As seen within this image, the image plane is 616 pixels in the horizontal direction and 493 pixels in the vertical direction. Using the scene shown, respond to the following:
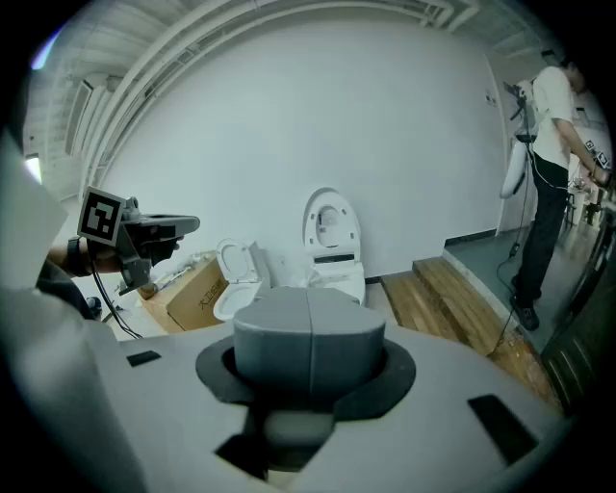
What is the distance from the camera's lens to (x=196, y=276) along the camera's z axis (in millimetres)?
1066

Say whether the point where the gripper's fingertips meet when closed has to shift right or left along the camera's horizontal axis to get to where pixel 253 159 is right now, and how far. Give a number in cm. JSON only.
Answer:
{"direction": "left", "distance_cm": 43.8}

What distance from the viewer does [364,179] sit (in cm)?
104.4

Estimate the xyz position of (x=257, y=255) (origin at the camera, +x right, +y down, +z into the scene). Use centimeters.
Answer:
(-45.4, 11.1, 125.9)

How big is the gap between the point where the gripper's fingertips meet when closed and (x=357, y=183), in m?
1.158

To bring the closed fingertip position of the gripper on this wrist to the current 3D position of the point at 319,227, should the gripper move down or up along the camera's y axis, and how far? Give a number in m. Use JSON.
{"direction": "up", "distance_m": 0.174}

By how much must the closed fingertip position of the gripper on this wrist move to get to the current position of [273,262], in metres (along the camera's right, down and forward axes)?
(-0.345, 0.143, 1.351)

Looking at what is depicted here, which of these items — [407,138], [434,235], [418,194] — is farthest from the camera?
[434,235]

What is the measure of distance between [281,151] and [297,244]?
799 mm

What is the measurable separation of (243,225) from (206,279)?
0.615 metres

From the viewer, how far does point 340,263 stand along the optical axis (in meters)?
1.095

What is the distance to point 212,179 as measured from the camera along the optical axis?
1.148 meters

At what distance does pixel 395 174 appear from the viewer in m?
0.994

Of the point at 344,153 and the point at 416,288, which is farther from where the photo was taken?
the point at 416,288

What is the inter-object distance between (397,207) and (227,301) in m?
1.688

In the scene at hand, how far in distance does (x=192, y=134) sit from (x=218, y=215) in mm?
847

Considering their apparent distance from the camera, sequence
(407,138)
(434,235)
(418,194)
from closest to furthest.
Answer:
1. (407,138)
2. (418,194)
3. (434,235)

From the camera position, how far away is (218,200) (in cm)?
123.3

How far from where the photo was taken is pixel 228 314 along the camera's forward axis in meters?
1.030

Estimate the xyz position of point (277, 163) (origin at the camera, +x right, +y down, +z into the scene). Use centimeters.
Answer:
(-24.1, -63.3, 105.6)

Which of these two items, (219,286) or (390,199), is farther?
(219,286)

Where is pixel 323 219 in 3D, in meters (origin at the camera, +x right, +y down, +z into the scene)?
(0.123, -0.190, 1.127)

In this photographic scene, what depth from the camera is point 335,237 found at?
3.761 feet

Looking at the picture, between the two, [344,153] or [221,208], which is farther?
[221,208]

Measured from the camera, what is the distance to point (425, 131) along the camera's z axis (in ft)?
2.610

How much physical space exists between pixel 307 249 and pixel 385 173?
0.861m

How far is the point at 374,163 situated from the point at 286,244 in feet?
3.349
